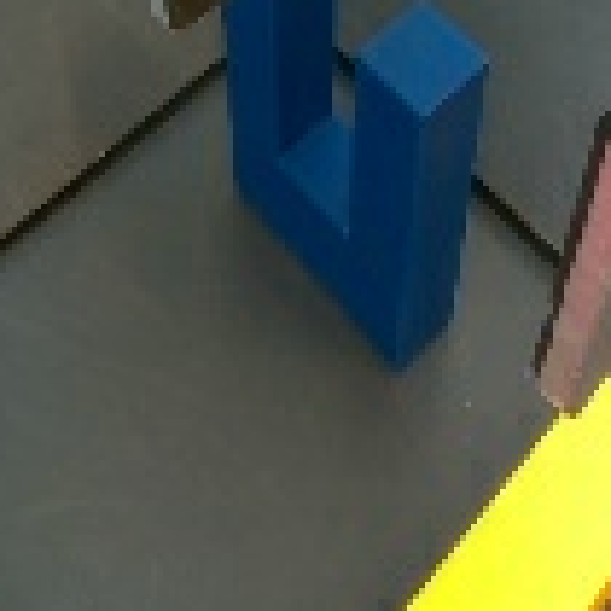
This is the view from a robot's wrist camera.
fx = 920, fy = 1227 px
How far into the scene is the spot at (456,317), counting from the camera, in centimeters?
36.2

How far into the scene is the spot at (532,101), counting from the camera, in centimeters?
37.4

How far into the scene is the spot at (218,224), counting from the camera, in centimeters?
38.5

How far into the scene is the spot at (404,154), counting from the camera, in centimeters?
28.6

How far into the scene is the spot at (474,78), counting from the camera, in centimeters?
28.2

How far into the scene is the spot at (189,200), counting from the camera, in centimeters?
39.1

